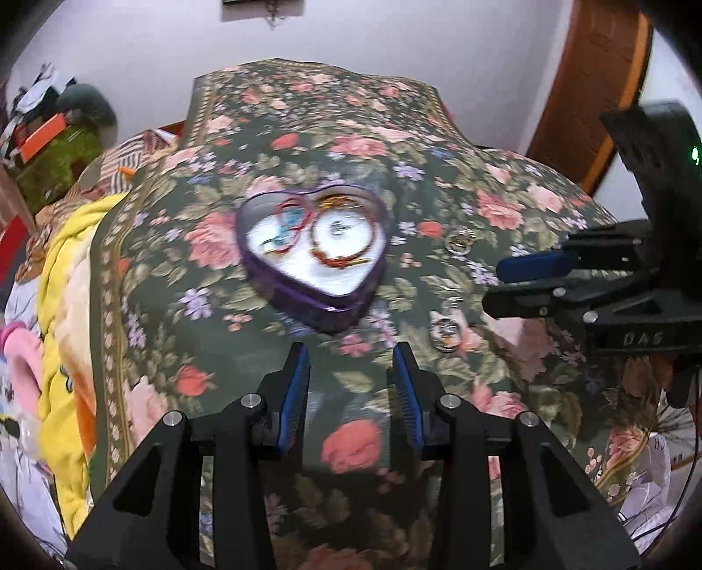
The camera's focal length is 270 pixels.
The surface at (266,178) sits 22.6 cm from the camera.
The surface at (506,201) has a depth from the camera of 25.1 cm.
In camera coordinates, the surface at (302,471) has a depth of 9.7 cm.
